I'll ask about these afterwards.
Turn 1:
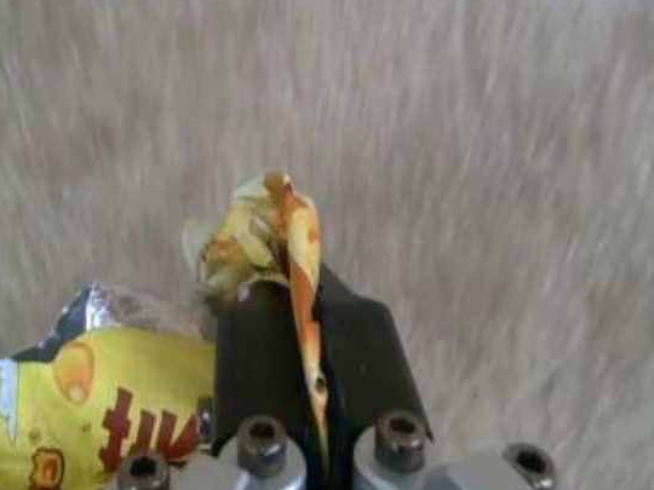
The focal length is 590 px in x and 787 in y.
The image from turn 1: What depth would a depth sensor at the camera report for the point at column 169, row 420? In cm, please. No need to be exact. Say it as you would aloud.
ten centimetres
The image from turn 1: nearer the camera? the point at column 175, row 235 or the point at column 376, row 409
the point at column 376, row 409
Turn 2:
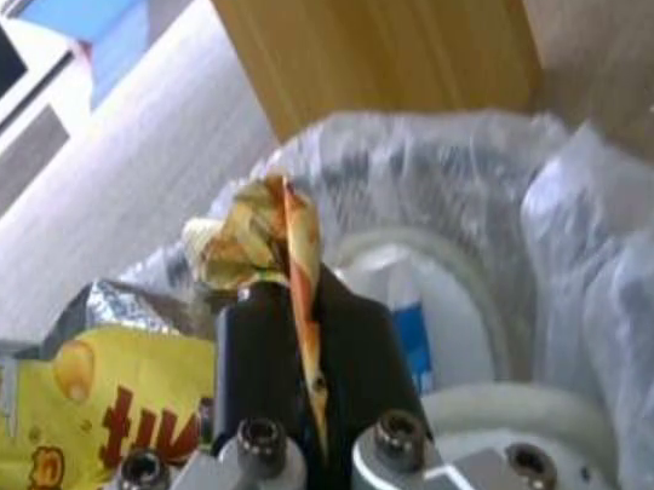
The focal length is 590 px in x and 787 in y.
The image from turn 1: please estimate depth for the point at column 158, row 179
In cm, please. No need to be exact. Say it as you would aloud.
fifteen centimetres
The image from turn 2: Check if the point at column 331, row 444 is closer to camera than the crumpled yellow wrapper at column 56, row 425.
yep
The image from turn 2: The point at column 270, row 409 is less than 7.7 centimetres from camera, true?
nope
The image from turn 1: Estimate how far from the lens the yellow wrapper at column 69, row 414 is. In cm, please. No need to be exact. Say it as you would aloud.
ten centimetres
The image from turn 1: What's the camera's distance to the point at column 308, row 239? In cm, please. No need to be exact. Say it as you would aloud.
twelve centimetres
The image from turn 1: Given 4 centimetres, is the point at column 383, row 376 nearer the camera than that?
nope
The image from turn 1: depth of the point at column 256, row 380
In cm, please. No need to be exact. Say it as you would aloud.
ten centimetres
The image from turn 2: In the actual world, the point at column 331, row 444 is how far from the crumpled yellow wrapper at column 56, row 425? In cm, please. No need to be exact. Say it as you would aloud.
nine centimetres
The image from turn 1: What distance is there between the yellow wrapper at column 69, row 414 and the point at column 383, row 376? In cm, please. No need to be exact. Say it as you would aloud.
six centimetres
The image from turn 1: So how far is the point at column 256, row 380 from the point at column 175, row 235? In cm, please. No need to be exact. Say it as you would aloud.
six centimetres
